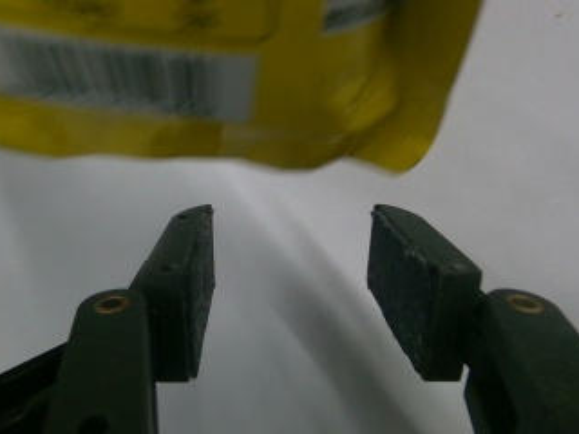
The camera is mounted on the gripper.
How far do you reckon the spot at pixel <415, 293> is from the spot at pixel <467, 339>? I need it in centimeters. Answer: 1.2 cm
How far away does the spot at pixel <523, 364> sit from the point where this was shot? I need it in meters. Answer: 0.056 m
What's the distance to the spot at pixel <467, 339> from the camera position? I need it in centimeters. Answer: 7.3 cm
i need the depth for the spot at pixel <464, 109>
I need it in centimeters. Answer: 16.4 cm
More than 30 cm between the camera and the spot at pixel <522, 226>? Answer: no
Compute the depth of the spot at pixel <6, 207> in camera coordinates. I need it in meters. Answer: 0.168 m
